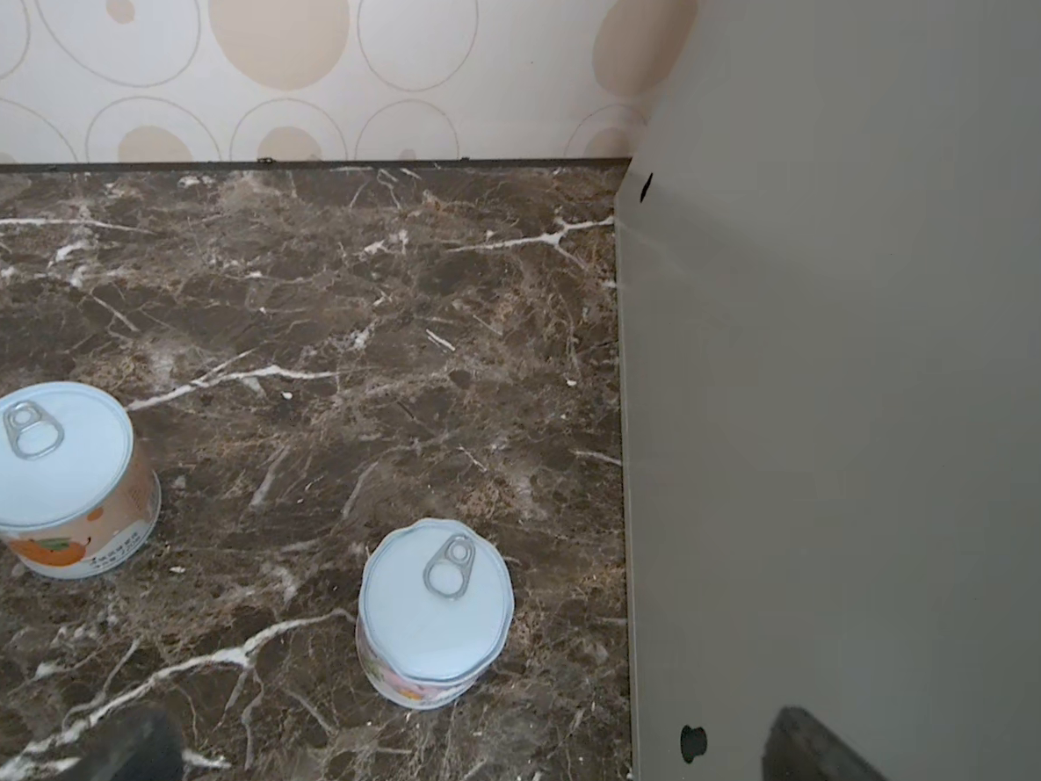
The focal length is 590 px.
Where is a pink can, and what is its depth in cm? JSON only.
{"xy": [436, 611], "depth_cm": 28.0}
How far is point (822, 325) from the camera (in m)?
0.237
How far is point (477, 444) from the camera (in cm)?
40.4
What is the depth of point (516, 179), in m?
0.567
